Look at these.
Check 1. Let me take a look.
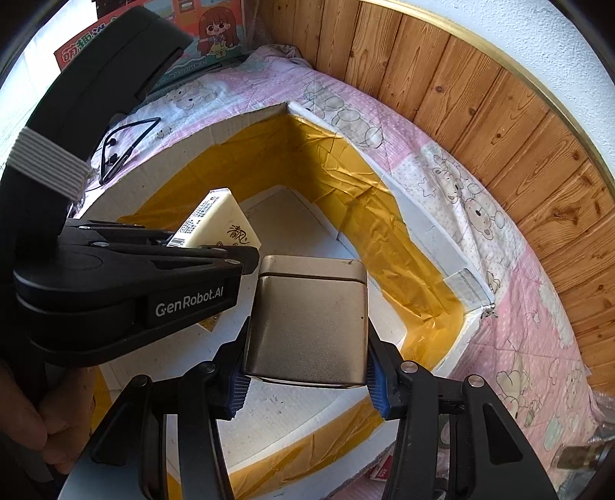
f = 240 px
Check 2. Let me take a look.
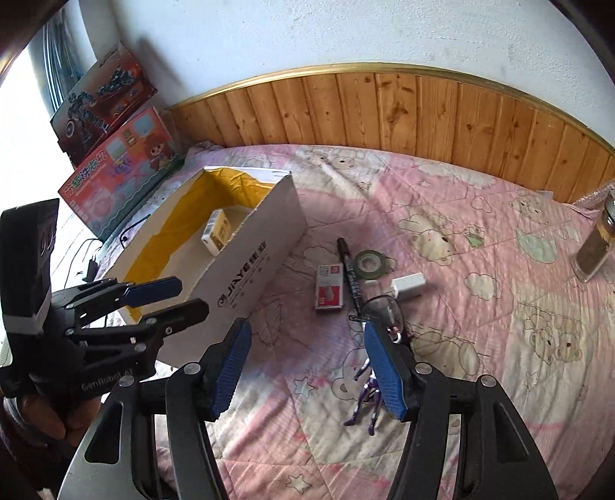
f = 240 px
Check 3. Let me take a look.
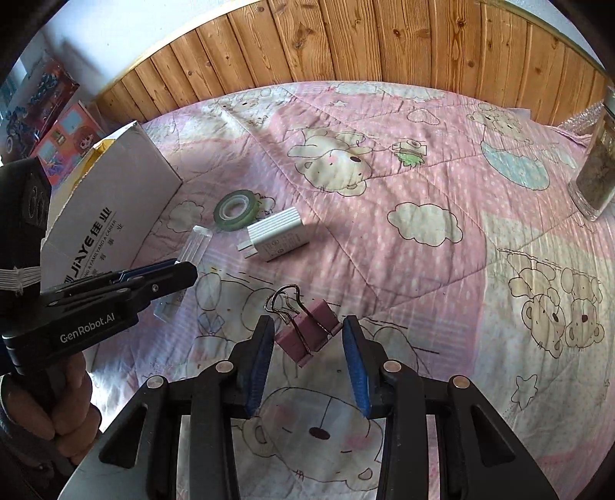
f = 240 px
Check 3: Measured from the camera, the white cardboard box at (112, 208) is 0.20 m away.
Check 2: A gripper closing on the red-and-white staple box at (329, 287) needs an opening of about 0.04 m.
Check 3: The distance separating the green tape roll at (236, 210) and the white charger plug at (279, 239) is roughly 0.08 m.
